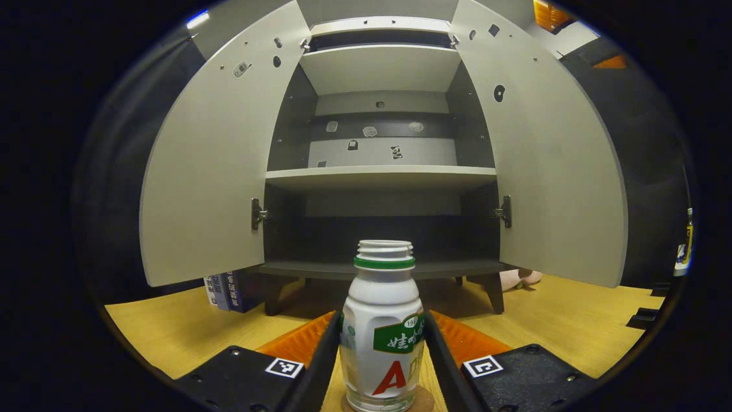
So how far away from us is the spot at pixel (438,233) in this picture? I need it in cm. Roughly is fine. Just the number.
58
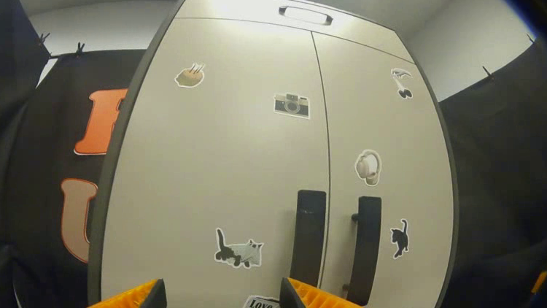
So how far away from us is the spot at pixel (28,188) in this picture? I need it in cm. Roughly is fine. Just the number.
43
